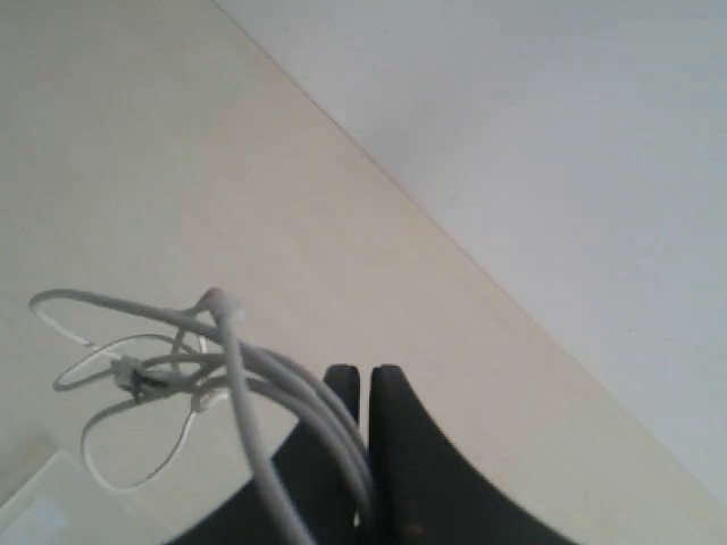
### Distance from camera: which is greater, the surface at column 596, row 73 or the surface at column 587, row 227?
surface at column 587, row 227

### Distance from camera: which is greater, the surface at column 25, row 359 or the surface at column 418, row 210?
surface at column 418, row 210

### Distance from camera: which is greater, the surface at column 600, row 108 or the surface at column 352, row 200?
surface at column 352, row 200

